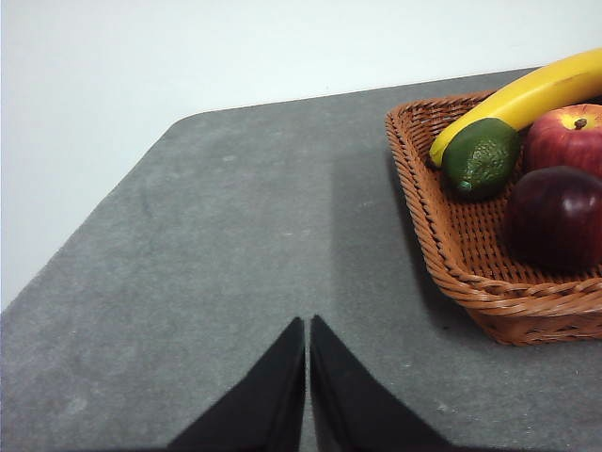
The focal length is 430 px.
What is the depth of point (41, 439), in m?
0.243
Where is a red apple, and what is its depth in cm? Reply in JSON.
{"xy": [565, 137], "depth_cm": 29.7}
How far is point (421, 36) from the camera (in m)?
0.652
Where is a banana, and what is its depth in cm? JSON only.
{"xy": [569, 80], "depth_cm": 36.0}
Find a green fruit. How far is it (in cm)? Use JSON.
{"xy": [482, 154], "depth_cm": 32.9}
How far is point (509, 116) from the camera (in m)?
0.376
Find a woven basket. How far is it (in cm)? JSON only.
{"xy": [523, 305], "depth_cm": 19.6}
